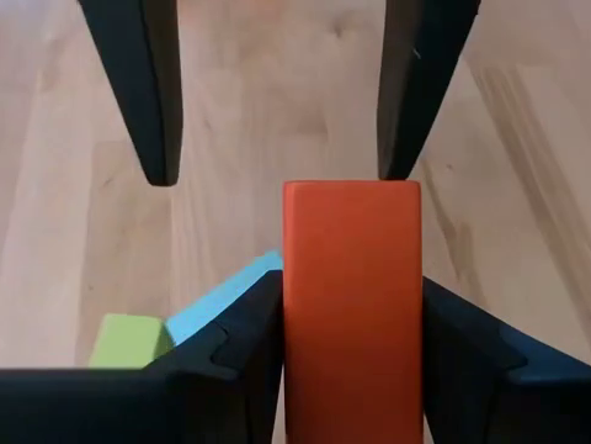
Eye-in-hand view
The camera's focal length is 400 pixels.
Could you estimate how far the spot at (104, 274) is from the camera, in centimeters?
20.8 cm
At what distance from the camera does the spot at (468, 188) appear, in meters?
0.207 m
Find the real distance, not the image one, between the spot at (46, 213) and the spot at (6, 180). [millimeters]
40 mm
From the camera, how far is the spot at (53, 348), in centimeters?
19.4 cm
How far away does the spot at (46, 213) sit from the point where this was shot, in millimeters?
229 mm
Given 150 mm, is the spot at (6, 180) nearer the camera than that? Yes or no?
no
